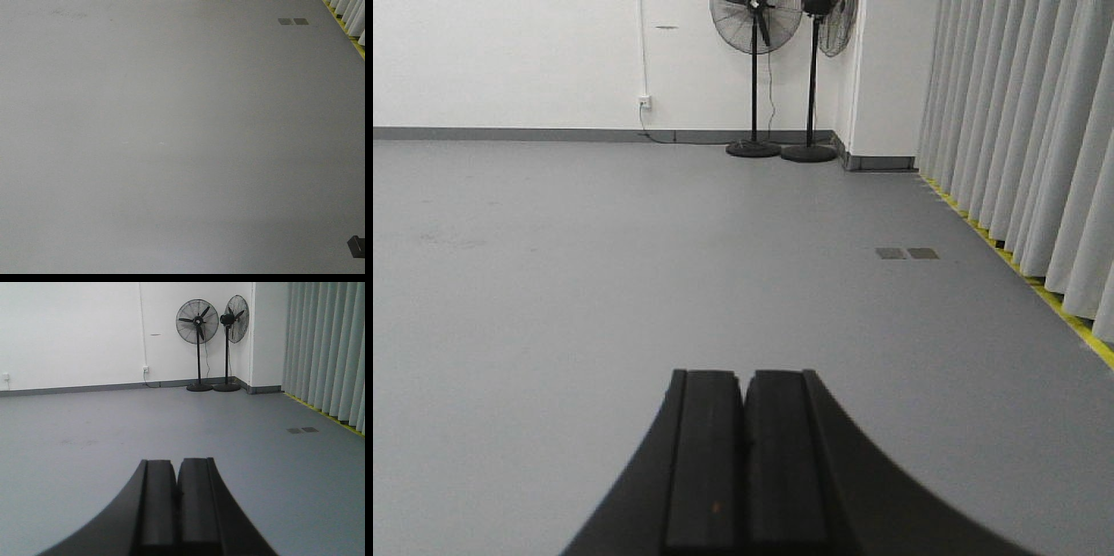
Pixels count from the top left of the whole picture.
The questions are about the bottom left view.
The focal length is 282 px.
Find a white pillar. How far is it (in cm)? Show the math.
Pixel: (269, 333)
Endpoints: (250, 334), (284, 334)
Size in the image = 284 − 250 = 34 px
Physical size ≈ 41.2 cm
Distance from the camera = focal length × physical size / size in the image = 282 × 41.2 / 34 = 341.7 cm
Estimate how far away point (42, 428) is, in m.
2.918
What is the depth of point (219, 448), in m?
2.268
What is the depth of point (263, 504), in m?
1.571
